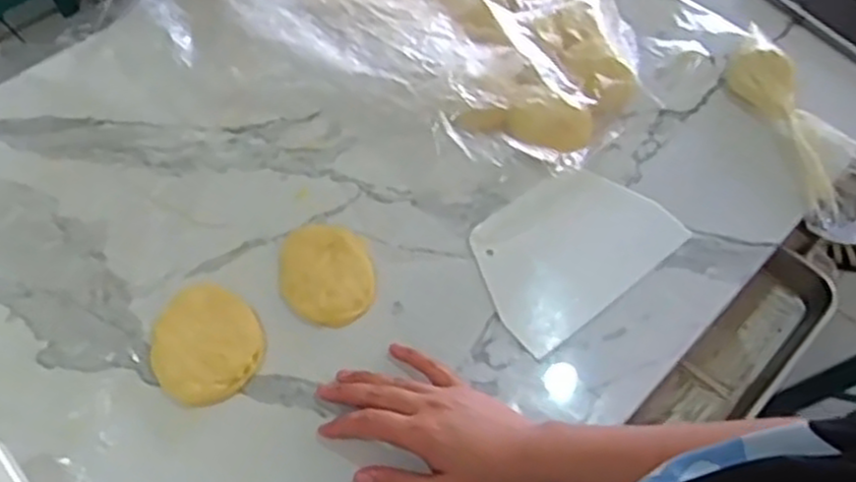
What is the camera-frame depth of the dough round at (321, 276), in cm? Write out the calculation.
Edge pixels: (326, 224), (326, 326)
Actual size parallel to the image plane ≈ 8.1 cm
Size in the image = 326 - 224 = 102 px
Focal length ≈ 770 px
Distance from the camera = focal length × actual size / size in the image = 770 × 8.1 / 102 = 61.1 cm
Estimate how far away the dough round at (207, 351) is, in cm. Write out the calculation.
Edge pixels: (207, 282), (207, 405)
Actual size parallel to the image plane ≈ 9.2 cm
Size in the image = 405 - 282 = 123 px
Distance from the camera = focal length × actual size / size in the image = 770 × 9.2 / 123 = 57.6 cm
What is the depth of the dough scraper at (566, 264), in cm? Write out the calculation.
Edge pixels: (502, 323), (655, 201)
Actual size parallel to the image plane ≈ 16.6 cm
Size in the image = √((655 - 502)² + (323 - 201)²) = 196 px
Distance from the camera = focal length × actual size / size in the image = 770 × 16.6 / 196 = 65.2 cm
